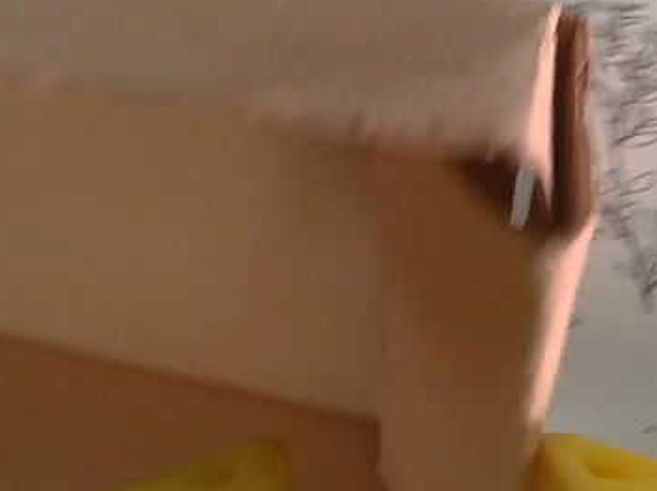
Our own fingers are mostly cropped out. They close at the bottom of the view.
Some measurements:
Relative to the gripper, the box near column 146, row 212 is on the left.
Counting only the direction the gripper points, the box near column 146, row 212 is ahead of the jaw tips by 4 centimetres.
